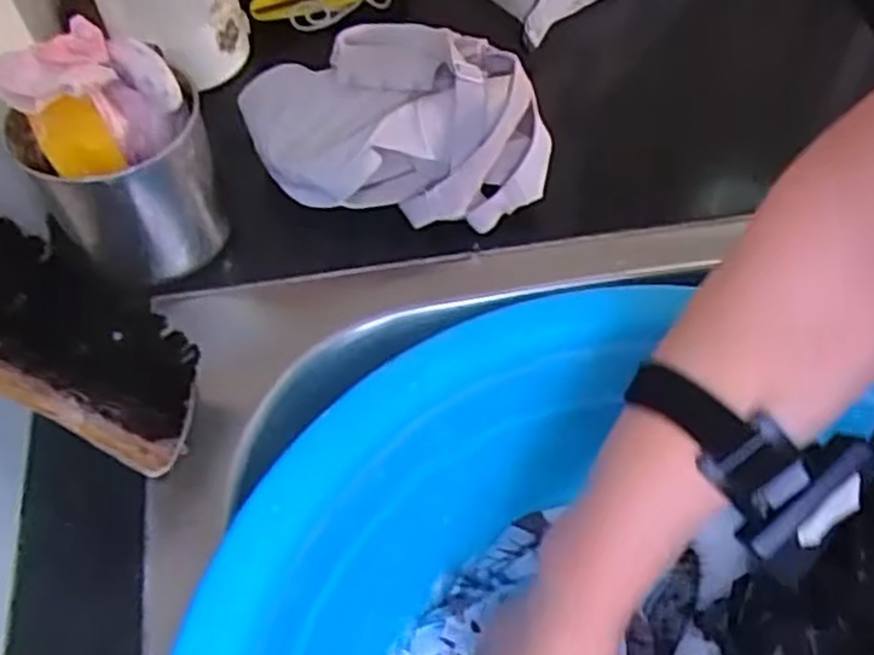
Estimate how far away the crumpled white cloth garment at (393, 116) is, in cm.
46.9
